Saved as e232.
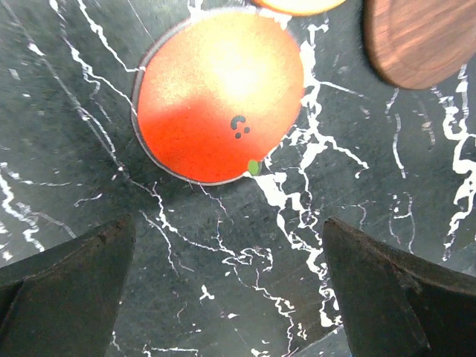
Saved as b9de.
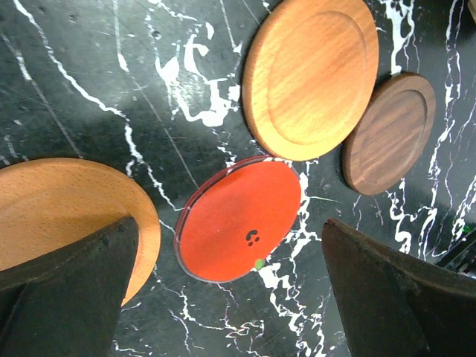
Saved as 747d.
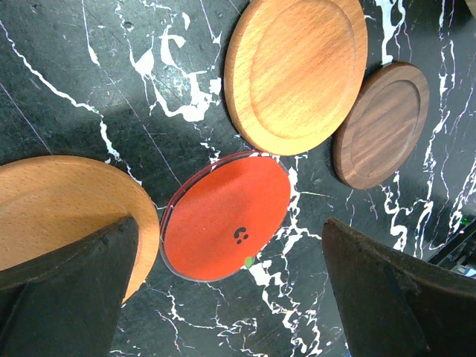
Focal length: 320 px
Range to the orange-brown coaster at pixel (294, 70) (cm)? Approximately 16.1 centimetres.
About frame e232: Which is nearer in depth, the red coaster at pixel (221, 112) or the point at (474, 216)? The red coaster at pixel (221, 112) sits closer.
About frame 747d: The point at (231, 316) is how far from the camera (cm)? About 23.2 centimetres from the camera.
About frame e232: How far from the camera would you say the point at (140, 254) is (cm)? It's about 18.0 centimetres away.
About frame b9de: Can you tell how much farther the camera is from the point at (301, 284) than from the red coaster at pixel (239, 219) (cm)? Something like 7.0 centimetres.
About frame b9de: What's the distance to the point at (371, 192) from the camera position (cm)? 24.3 centimetres or so.
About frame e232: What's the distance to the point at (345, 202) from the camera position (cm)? The camera is 22.0 centimetres from the point at (345, 202).
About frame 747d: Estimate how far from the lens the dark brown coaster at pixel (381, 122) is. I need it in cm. The depth is 21.7 centimetres.
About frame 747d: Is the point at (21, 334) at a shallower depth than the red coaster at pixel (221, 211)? Yes
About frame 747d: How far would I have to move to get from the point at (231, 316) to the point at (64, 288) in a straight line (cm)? 17.0 centimetres
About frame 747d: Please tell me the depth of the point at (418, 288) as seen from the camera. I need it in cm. Looks like 7.1 centimetres.
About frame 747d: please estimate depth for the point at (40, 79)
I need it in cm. The depth is 11.2 centimetres.
